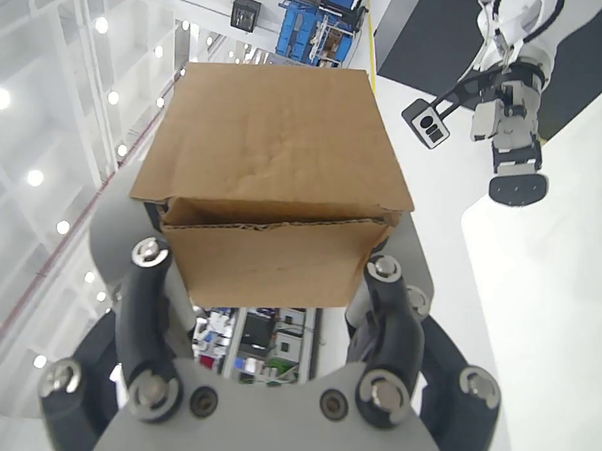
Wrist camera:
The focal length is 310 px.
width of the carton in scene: 8.6 cm.
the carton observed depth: 10.3 cm.
